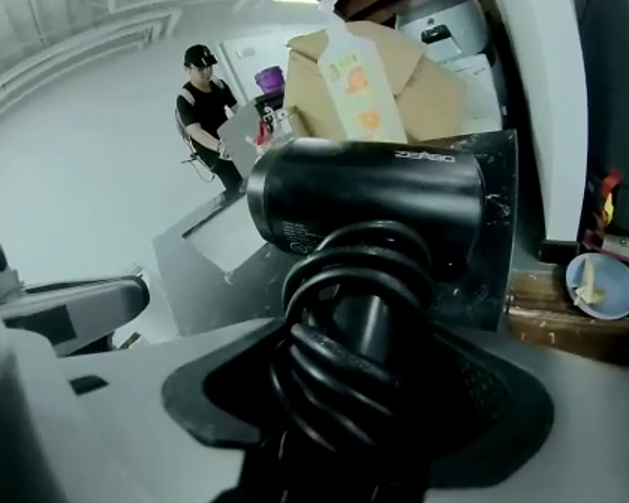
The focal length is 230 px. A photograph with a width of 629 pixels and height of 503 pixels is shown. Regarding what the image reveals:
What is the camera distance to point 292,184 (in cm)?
11.7

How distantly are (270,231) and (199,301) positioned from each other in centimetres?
20.5

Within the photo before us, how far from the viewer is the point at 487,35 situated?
2.096 feet

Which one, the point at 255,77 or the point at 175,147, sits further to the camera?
the point at 175,147

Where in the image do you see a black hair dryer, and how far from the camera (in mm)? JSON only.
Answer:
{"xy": [367, 202], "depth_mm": 105}

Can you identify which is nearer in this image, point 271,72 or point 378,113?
point 378,113

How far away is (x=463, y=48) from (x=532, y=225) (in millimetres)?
965

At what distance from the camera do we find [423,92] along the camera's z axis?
16.12 inches

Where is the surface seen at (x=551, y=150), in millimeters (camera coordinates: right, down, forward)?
(619, -242, 359)

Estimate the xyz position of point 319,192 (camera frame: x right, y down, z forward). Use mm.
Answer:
(2, -30, 112)

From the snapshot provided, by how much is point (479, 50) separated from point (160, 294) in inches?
121.22

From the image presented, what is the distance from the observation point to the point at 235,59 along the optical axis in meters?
2.210

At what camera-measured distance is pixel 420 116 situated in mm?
390

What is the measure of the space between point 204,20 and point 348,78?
10.563ft

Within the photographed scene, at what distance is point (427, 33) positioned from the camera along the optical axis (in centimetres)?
76.0

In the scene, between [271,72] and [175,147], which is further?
[175,147]

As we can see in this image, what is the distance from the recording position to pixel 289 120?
530 millimetres

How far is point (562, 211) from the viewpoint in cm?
42.3
